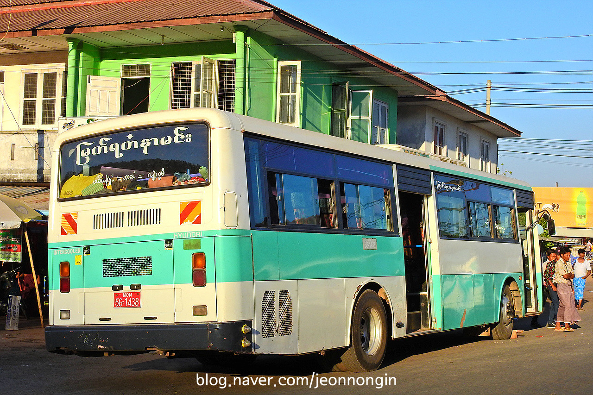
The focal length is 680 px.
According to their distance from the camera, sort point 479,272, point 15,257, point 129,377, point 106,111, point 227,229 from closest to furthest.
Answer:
point 227,229 → point 129,377 → point 479,272 → point 15,257 → point 106,111

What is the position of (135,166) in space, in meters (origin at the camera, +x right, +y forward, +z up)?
(-1.84, 7.84, 0.35)

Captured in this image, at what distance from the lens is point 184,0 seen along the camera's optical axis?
20.0 metres

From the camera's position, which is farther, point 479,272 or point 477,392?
point 479,272

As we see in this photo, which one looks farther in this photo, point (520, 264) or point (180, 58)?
point (180, 58)

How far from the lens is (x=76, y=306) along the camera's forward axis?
800cm

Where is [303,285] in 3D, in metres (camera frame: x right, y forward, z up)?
(0.08, 8.11, -1.05)

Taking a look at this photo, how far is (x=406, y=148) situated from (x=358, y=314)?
3.61 meters

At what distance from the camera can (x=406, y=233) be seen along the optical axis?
12.1 metres

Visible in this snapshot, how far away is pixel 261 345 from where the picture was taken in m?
7.34

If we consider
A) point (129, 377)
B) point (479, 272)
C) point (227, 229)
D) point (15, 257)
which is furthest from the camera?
point (15, 257)

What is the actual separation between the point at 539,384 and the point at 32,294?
42.1ft

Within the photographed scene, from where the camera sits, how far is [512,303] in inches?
546

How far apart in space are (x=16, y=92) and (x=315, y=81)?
368 inches

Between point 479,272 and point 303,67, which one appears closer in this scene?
point 479,272

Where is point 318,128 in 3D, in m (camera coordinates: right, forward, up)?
(0.67, 20.92, 2.13)

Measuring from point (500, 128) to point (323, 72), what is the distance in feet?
51.7

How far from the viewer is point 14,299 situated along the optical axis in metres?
14.3

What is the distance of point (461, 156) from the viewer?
3180 cm

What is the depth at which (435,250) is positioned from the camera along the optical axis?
439 inches

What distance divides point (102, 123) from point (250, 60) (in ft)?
34.1

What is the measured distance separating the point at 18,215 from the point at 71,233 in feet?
21.9

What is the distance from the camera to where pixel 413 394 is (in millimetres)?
7531
